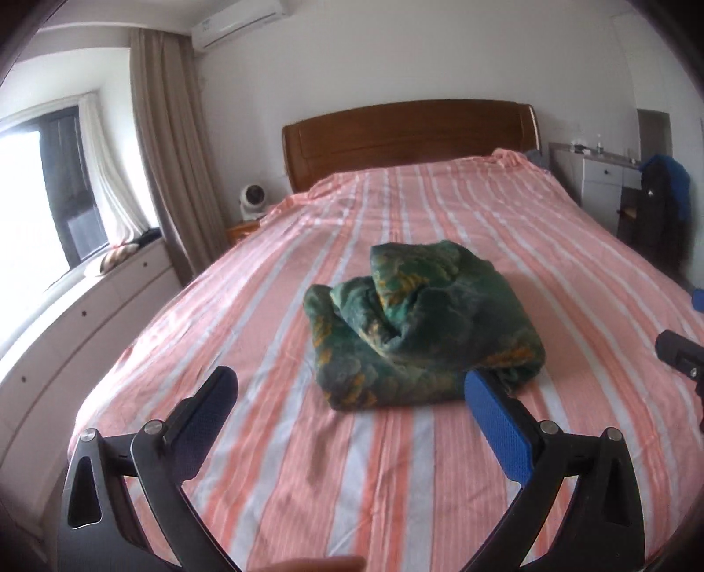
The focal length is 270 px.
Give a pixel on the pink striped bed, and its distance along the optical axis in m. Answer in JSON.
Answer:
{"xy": [550, 247], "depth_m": 0.741}

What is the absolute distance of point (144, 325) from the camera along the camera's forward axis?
1.551 m

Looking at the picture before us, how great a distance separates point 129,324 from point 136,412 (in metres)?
1.555

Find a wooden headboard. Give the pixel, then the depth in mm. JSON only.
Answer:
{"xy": [409, 141], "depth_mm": 1701}

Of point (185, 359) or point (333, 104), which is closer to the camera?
point (185, 359)

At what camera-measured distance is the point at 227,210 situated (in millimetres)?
2317

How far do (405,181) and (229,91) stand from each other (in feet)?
5.966

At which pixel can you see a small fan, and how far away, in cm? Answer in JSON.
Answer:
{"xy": [251, 200], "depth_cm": 207.3}

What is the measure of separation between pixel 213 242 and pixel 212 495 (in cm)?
229.2

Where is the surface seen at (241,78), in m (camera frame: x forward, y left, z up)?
(1.665, 0.958, 1.893)

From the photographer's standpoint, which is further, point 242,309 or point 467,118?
point 467,118

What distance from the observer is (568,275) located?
580 mm

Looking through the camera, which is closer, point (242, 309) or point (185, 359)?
point (185, 359)

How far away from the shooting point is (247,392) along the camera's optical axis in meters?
0.423

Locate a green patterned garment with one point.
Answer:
(423, 326)

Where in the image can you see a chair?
(660,207)

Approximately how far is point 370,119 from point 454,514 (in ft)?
6.985

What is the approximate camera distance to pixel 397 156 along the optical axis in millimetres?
1761

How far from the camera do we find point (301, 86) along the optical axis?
5.528 ft

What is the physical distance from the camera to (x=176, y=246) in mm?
1850

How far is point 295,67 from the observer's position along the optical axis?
1.593 metres

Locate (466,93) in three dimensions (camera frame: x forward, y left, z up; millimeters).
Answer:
(1529, -888, 1561)
